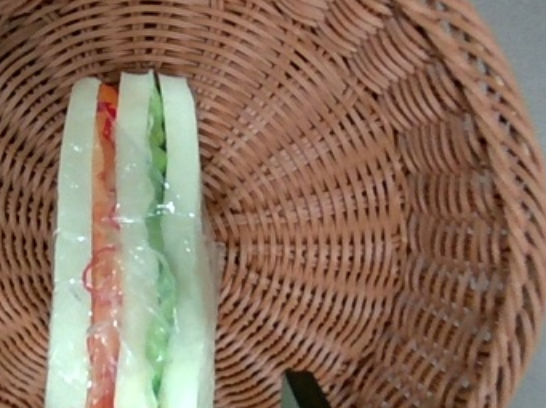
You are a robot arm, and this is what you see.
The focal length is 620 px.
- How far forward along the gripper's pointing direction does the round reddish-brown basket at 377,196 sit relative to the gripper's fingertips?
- around 3.9 inches
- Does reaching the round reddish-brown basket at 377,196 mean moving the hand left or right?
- right
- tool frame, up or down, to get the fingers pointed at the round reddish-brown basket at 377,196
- up
